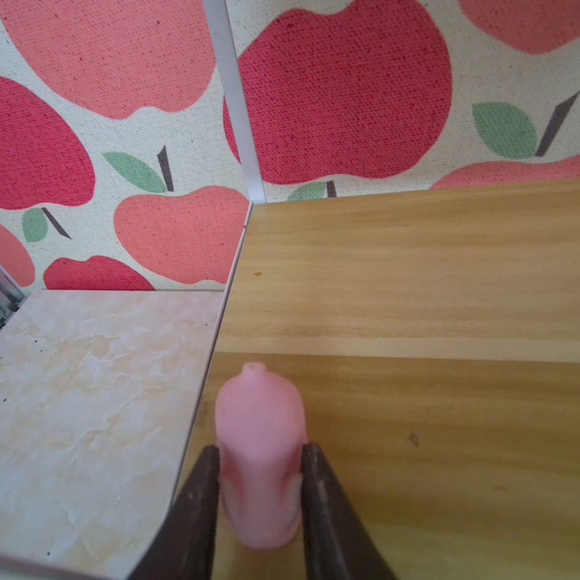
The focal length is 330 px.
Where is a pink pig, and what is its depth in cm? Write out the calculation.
Position in the image: (256, 412)
Edge pixels: (220, 458), (300, 452)
Size in pixels = √((300 - 220)² + (458 - 452)²) = 80 px
Physical size ≈ 2.1 cm
Distance = focal length · physical size / size in pixels = 330 · 2.1 / 80 = 8.7 cm
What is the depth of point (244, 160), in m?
0.220
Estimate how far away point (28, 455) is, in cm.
31.3
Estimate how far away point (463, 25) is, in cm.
22.8
